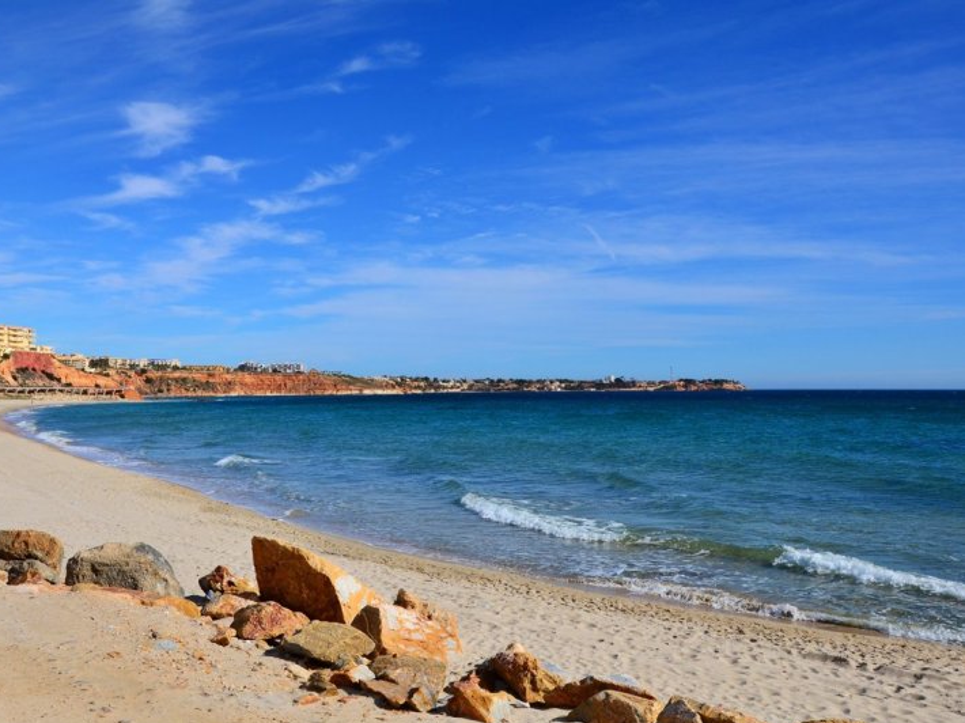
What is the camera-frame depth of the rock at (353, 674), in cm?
692.6
